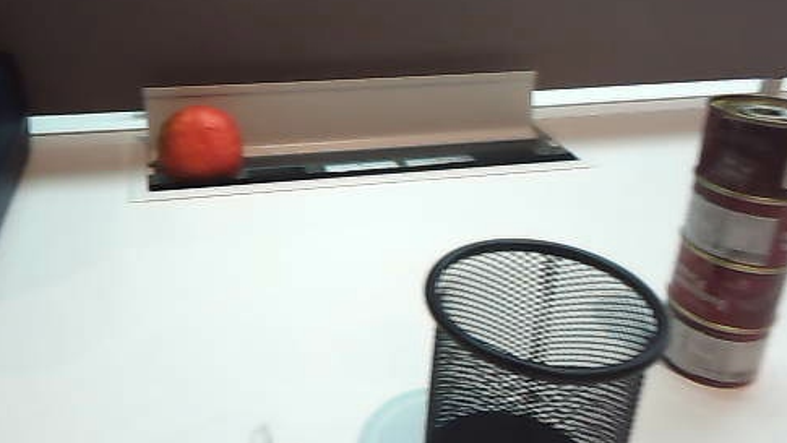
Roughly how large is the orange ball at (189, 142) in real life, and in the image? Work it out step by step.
Real span ≈ 6.8 cm
Edges: (158, 142), (242, 142)
Apparent span = 242 - 158 = 84 px
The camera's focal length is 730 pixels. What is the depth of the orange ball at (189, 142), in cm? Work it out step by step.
Distance from the camera = focal length * real span / apparent span = 730 * 6.8 / 84 = 59.1 cm
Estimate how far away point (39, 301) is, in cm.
44.1
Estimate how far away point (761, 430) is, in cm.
35.4
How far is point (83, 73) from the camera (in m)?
0.66
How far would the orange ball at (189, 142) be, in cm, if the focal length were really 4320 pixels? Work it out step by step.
Distance from the camera = focal length * real span / apparent span = 4320 * 6.8 / 84 = 349.7 cm
